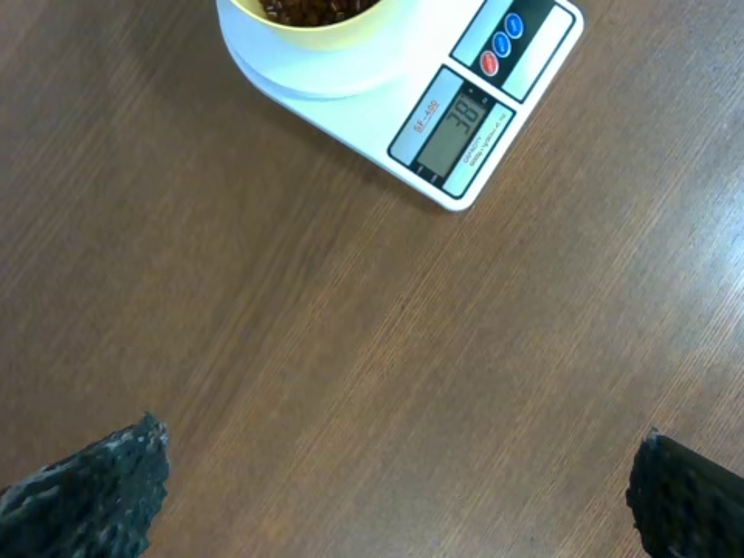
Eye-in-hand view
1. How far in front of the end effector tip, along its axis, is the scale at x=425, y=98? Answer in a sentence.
The fingertips would draw level with the scale at x=425, y=98 after a forward move of 262 millimetres.
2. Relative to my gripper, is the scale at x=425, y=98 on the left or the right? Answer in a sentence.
To bring the tool in line with the scale at x=425, y=98, nudge it right.
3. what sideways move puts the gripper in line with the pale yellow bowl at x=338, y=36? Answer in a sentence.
Lining my fingers up with the pale yellow bowl at x=338, y=36 takes a sideways move of 38 millimetres to the left.
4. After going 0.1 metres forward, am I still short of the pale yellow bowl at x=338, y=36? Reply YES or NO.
YES
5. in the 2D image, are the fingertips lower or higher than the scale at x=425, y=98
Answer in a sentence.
In the 2D image, the fingertips appear lower than the scale at x=425, y=98.
